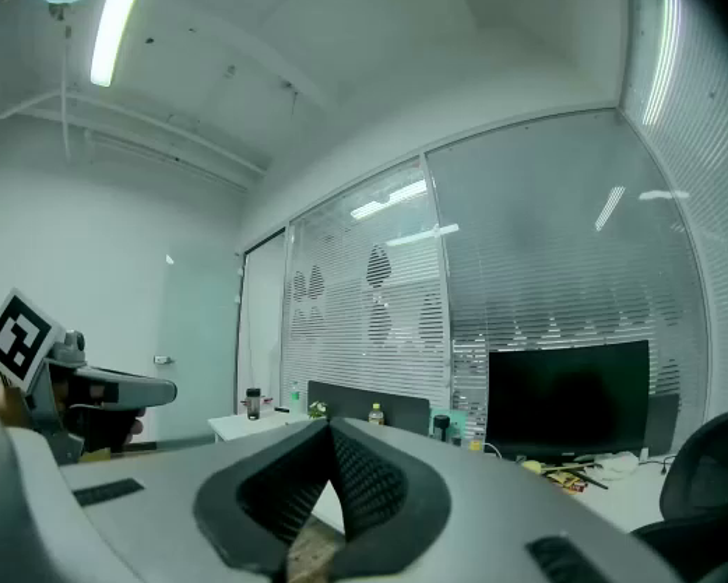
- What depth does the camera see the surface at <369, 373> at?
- ~1128 mm
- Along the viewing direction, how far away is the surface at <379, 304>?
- ~1198 mm
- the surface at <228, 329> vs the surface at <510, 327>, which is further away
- the surface at <228, 329>
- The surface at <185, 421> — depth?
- ~1444 mm
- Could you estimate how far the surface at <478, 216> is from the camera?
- ~957 mm
